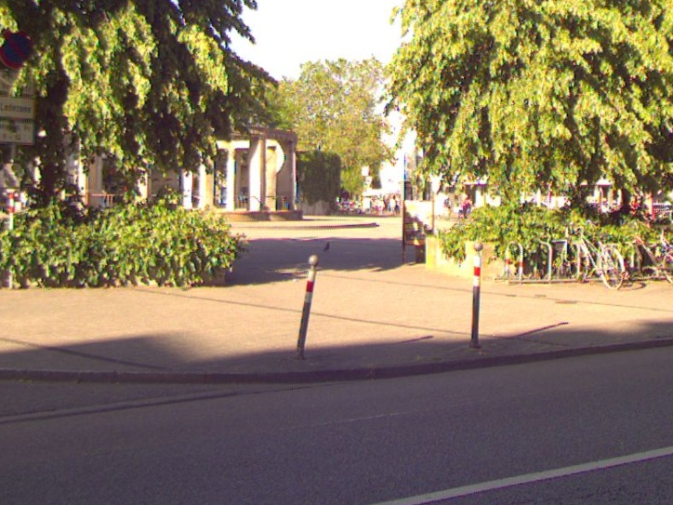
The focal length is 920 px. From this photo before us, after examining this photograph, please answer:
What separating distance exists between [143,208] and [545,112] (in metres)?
6.85

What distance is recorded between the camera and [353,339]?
31.7ft

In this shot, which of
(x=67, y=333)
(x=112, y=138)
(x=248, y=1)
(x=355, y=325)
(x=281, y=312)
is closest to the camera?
(x=67, y=333)

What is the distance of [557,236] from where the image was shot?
1614 centimetres

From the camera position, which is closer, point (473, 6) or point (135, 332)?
point (135, 332)

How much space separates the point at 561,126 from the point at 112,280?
7.54 m

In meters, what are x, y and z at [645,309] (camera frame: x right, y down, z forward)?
(4.11, 0.71, 12.18)

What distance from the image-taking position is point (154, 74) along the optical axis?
45.0 ft

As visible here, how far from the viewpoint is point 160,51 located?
46.1ft

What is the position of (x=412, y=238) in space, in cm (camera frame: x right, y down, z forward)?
(157, -29, 1898)

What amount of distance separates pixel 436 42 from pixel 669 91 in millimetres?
4530

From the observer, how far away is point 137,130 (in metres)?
13.6

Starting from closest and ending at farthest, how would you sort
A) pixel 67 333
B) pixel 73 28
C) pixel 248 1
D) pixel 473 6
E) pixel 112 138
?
pixel 67 333, pixel 73 28, pixel 112 138, pixel 248 1, pixel 473 6

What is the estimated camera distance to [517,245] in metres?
15.8

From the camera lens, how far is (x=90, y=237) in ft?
45.5

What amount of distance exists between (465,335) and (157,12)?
7.21 m

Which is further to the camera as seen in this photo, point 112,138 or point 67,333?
point 112,138

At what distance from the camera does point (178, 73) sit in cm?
1422

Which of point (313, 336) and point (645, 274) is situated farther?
point (645, 274)

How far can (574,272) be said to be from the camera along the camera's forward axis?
1606 centimetres

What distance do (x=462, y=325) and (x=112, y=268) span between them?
5.98 meters

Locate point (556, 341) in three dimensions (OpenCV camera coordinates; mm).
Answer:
(2344, 900, 9808)

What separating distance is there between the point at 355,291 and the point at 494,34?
17.2ft
